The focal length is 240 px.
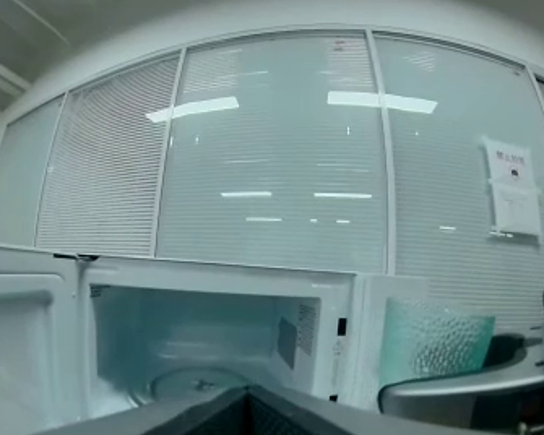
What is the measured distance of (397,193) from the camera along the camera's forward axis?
103.4 cm

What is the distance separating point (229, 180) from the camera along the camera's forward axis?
3.735 ft

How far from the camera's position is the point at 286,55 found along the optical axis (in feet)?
4.225

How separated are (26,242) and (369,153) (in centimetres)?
224.6

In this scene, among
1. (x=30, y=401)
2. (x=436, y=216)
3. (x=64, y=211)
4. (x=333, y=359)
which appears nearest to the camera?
(x=30, y=401)

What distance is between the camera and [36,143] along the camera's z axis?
4.919 ft

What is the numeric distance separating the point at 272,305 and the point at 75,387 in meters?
0.387

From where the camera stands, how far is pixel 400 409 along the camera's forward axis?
103 mm

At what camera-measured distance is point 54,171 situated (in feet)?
4.523

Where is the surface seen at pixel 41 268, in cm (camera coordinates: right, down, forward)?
(-20.7, 3.6, 16.2)

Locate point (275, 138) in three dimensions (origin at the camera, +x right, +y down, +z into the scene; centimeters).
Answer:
(1.8, -37.1, 116.2)

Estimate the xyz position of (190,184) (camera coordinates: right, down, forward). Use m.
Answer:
(-0.389, -0.170, 1.164)

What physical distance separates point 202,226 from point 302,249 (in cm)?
46.7

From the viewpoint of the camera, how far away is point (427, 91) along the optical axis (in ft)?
3.758

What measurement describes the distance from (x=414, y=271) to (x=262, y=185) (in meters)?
0.750

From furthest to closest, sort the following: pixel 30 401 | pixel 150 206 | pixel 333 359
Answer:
pixel 150 206
pixel 333 359
pixel 30 401

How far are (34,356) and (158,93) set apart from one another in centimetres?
157.0

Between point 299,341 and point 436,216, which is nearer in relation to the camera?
point 299,341

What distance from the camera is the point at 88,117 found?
1.432 meters

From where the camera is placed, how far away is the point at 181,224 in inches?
44.08

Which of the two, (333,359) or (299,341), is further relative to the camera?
(299,341)

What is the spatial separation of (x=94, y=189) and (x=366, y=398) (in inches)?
63.31
